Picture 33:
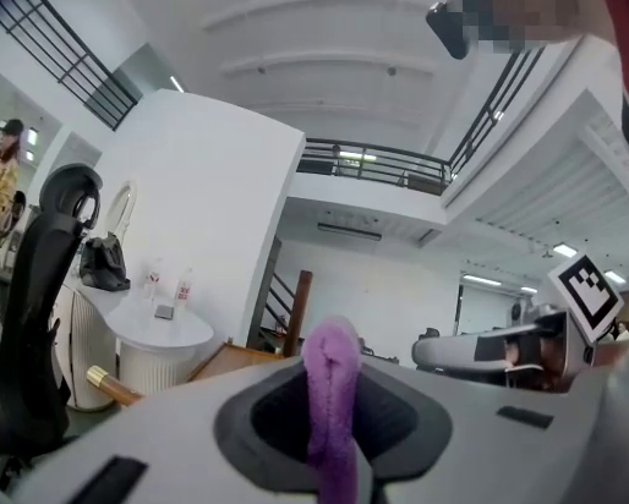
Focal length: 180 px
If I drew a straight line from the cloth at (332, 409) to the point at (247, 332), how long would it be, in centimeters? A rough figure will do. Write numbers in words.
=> one hundred one centimetres
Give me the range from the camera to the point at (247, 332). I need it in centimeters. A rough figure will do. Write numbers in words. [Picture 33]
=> ninety-four centimetres
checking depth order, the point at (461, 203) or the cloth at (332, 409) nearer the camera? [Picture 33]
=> the cloth at (332, 409)
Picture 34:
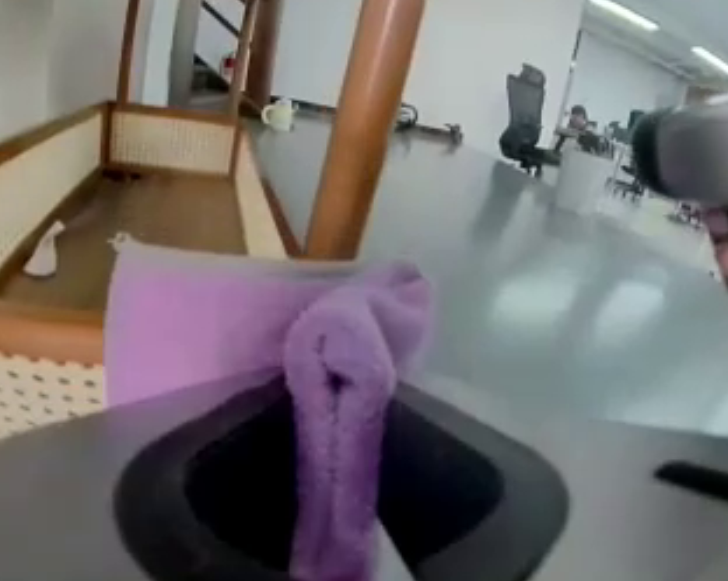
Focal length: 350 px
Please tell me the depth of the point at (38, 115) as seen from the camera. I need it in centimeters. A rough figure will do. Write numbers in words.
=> thirty-four centimetres
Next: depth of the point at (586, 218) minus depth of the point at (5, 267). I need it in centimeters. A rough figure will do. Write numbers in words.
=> one hundred ten centimetres
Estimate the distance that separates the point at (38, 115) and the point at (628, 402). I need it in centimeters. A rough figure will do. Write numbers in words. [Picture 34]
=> ninety-six centimetres
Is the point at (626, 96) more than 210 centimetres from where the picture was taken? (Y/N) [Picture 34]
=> Y
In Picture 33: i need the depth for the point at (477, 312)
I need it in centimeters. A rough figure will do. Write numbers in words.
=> four hundred thirty-one centimetres
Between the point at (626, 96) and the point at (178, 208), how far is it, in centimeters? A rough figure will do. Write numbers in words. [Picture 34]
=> seven hundred eleven centimetres
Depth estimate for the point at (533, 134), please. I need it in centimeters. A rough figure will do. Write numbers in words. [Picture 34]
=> two hundred fifty-three centimetres
